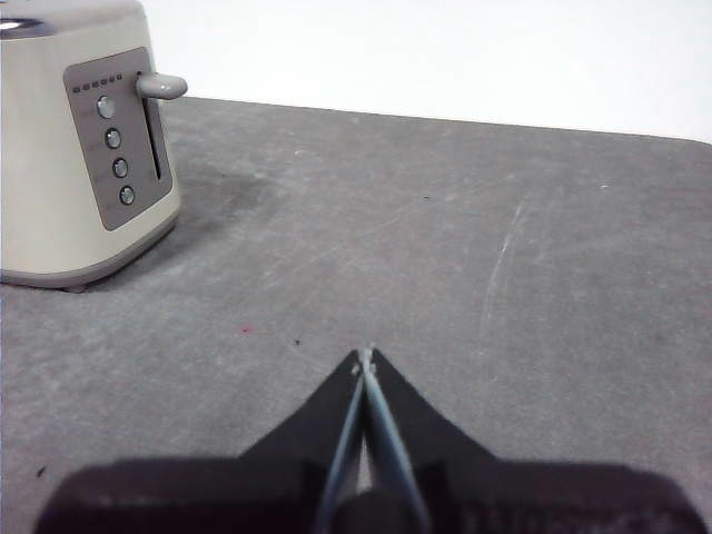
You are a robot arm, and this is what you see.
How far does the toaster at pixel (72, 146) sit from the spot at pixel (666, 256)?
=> 17.8 inches
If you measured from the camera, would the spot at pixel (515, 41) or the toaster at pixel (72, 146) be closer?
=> the toaster at pixel (72, 146)
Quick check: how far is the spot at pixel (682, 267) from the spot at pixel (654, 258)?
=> 0.8 inches
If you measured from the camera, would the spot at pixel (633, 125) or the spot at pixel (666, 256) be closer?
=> the spot at pixel (666, 256)
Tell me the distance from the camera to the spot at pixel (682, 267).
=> 16.1 inches
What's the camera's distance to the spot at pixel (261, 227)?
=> 17.8 inches
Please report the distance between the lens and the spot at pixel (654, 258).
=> 16.6 inches
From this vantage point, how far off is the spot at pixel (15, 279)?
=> 13.8 inches
